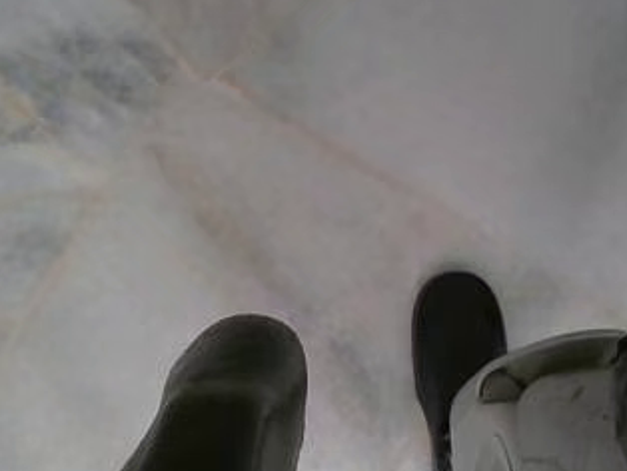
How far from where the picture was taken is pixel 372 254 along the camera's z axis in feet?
2.06

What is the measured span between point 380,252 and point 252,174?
11.6cm

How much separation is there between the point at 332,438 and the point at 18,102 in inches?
14.06

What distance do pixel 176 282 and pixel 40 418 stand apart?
5.98 inches

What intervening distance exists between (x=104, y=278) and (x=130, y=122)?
0.402ft

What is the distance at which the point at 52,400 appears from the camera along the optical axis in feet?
2.13

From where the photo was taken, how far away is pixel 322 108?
635 mm

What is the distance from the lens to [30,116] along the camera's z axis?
2.151 feet

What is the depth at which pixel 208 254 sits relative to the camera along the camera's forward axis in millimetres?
640

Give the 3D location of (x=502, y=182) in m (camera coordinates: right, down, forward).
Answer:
(0.147, -0.041, 0.622)

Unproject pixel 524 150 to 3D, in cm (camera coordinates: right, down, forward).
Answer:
(16.4, -6.6, 62.2)

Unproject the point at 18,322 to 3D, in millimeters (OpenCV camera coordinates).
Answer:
(-229, 69, 653)

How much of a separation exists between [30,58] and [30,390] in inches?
10.17

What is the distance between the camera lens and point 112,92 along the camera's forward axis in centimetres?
65.0

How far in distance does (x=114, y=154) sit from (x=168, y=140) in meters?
0.04

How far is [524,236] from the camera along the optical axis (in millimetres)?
620

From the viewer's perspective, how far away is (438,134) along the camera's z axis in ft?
2.06

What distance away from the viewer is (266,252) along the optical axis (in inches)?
25.05
